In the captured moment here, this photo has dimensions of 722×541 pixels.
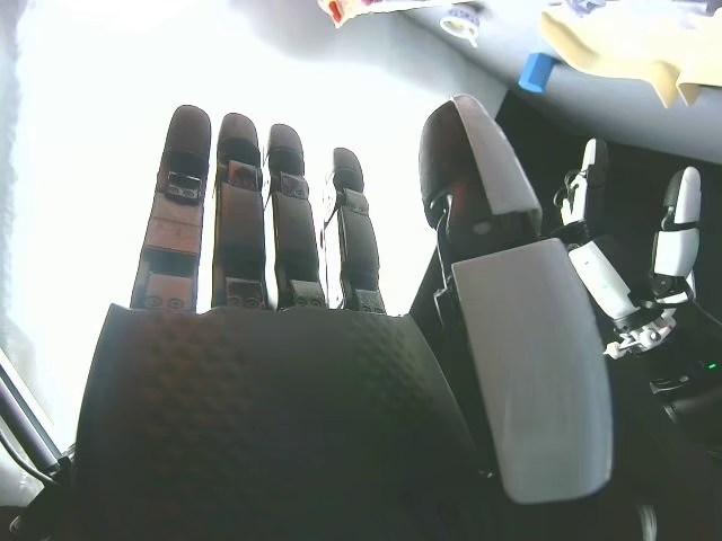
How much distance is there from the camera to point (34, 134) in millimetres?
322

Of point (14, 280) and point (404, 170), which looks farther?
point (404, 170)

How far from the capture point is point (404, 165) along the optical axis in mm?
509

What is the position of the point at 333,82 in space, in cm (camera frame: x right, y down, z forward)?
(-3.6, -25.3, 43.1)

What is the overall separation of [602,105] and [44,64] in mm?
655

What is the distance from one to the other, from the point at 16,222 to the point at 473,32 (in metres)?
0.509

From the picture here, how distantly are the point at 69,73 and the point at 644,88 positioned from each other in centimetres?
60.6

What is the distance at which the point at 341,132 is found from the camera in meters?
0.455

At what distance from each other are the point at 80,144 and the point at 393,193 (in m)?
0.367

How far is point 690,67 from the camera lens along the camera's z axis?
0.295 meters

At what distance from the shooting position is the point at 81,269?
14.69 inches

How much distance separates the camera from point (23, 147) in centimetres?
32.1

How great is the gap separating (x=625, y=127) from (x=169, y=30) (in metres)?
0.622

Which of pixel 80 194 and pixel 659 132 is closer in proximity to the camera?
pixel 80 194

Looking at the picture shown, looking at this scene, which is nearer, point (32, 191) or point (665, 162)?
point (32, 191)

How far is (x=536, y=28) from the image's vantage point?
35.8 centimetres

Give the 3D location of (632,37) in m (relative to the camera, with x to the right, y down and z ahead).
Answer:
(0.239, -0.224, 0.298)

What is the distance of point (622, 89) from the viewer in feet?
1.361

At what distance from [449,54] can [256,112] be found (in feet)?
0.962

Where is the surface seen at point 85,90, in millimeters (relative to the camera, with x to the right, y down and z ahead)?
(-269, -194, 330)

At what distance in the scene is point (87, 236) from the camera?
0.367 meters
